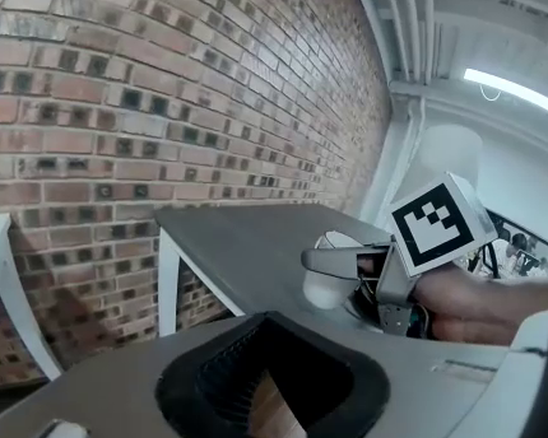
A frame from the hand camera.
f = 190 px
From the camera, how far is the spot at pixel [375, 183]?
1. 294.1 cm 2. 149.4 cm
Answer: 1.
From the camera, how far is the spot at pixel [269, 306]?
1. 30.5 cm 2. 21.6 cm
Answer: 1.
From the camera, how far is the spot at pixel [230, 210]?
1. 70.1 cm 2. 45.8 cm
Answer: 1.
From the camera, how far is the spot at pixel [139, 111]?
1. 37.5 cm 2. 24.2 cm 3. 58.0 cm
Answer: 1.
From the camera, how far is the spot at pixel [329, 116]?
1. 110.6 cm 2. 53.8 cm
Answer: 1.
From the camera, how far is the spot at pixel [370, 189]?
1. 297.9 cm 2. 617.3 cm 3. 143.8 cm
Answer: 1.
